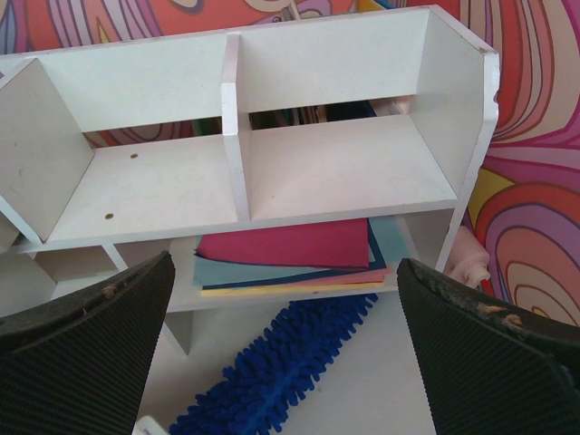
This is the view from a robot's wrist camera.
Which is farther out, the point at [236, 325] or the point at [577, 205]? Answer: The point at [236, 325] is further away.
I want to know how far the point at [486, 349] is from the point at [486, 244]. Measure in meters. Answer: 0.482 m or so.
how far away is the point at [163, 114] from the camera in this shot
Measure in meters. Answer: Approximately 0.381 m.
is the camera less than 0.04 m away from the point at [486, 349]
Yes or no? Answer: No.
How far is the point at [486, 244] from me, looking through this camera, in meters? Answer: 0.505 m from the camera.
